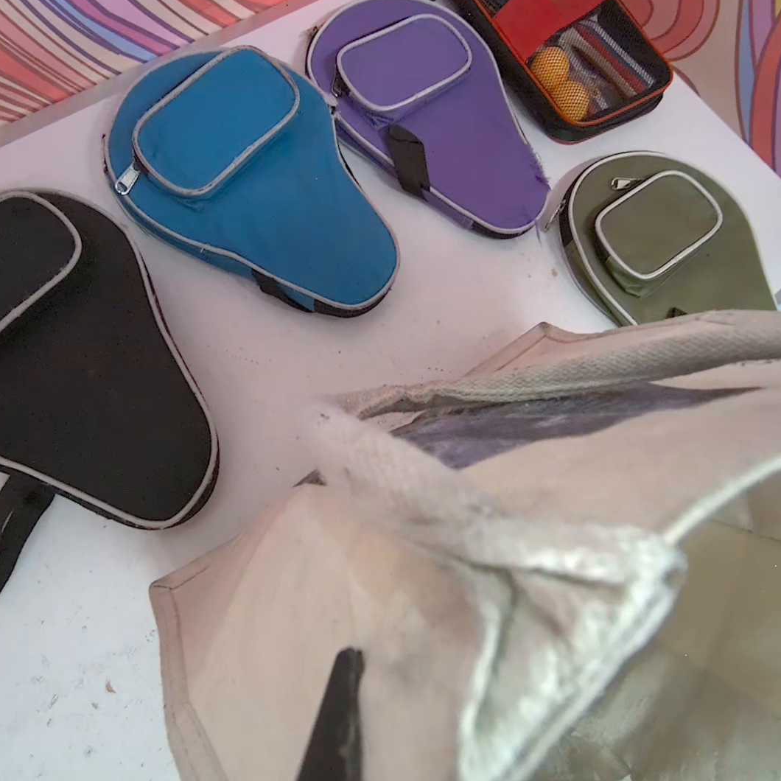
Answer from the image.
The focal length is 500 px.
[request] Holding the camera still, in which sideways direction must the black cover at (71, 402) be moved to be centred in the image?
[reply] right
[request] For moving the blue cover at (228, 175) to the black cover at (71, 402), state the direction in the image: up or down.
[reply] down
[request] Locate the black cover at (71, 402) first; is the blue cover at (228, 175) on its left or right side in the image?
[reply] right
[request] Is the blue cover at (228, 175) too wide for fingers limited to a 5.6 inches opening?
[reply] yes
